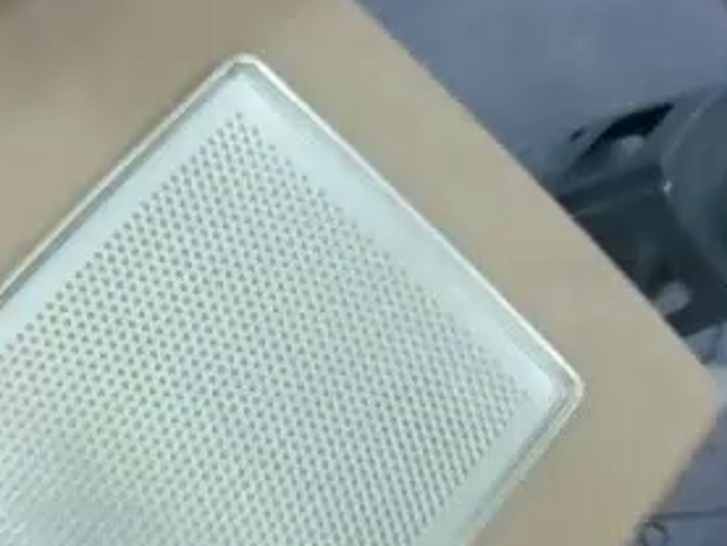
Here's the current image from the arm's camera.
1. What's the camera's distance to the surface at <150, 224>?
~545 mm
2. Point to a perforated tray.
<206, 484>
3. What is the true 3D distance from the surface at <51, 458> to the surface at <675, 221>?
~946 mm
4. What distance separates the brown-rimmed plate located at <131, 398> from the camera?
not in the image
